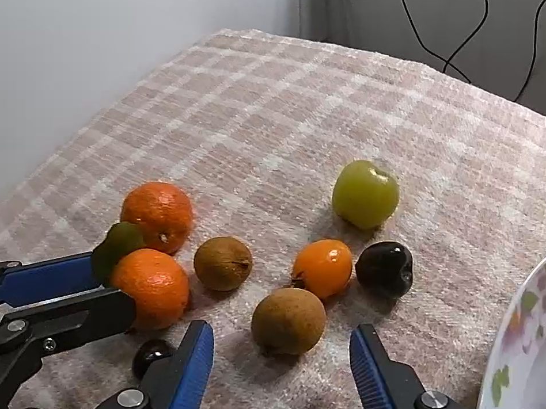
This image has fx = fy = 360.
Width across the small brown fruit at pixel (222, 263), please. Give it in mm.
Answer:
~26 millimeters
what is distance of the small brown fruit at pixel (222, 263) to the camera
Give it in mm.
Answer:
~158 millimeters
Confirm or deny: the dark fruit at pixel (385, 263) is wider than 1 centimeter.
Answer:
Yep
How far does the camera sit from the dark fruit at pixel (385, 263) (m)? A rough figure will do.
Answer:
~0.15 meters
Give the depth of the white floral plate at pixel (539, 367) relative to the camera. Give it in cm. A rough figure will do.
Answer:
~11 centimeters
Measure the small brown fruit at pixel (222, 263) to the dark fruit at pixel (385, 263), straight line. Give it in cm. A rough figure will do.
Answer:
~7 centimeters
